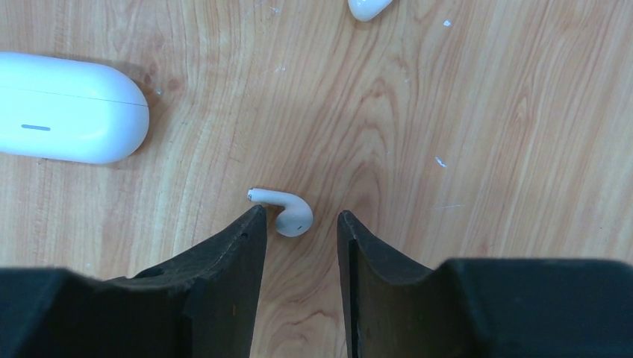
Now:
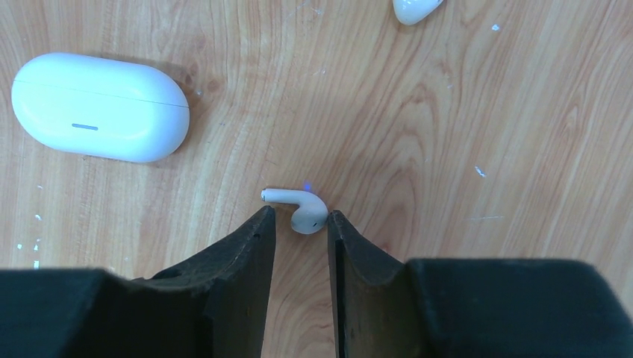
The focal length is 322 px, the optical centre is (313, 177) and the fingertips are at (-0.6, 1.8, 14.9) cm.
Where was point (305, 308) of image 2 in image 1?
[277, 305]
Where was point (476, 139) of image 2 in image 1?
[435, 131]
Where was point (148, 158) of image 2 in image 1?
[106, 159]
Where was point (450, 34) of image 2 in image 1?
[405, 30]
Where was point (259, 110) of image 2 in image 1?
[221, 108]
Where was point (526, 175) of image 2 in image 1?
[484, 164]
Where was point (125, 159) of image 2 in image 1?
[82, 161]
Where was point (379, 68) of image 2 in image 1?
[338, 63]
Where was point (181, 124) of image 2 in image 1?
[141, 124]
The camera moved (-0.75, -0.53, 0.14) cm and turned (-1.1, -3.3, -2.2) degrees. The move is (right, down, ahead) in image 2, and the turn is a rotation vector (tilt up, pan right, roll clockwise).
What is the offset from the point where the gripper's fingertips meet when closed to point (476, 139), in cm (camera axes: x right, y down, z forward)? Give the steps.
Same point in image 1: (435, 131)
Lens distortion: small
Without the rotation = (435, 131) rotated by (1.1, 3.3, 2.2) degrees = (459, 129)
Shift in x = 459 - 476 = -17 px
Pixels from centre = 459 - 313 = 146 px
Depth = (focal length × move right - pixels from centre × move ahead) / shift = (322 × (-0.75) - 146 × 0.14) / (-17) = (-241.5 - 20.44) / (-17) = -261.94 / (-17) = 15.4 cm
Right of the camera = (x - centre x) × depth / focal length = (476 - 313) × 15.4 / 322 = 7.8 cm
Down from the camera = (y - centre y) × depth / focal length = (139 - 177) × 15.4 / 322 = -1.8 cm
Offset = (right, down, depth) - fingertips = (7.8, -1.8, 15.4) - (-0.6, 1.8, 14.9) = (8.4, -3.6, 0.5) cm
Would the fingertips close on that exact spot? no
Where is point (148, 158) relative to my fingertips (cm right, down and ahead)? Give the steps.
Same point in image 1: (106, 159)
Lens distortion: small
Without the rotation = (106, 159) rotated by (1.1, 3.3, 2.2) degrees = (132, 146)
Shift in x = 132 - 148 = -16 px
Pixels from centre = 132 - 313 = -181 px
Depth = (focal length × move right - pixels from centre × move ahead) / shift = (322 × (-0.75) - (-181) × 0.14) / (-16) = (-241.5 - (-25.34)) / (-16) = -216.16 / (-16) = 13.5 cm
Right of the camera = (x - centre x) × depth / focal length = (148 - 313) × 13.5 / 322 = -6.9 cm
Down from the camera = (y - centre y) × depth / focal length = (158 - 177) × 13.5 / 322 = -0.8 cm
Offset = (right, down, depth) - fingertips = (-6.9, -0.8, 13.5) - (-0.6, 1.8, 14.9) = (-6.3, -2.6, -1.4) cm
Would the fingertips close on that exact spot? no
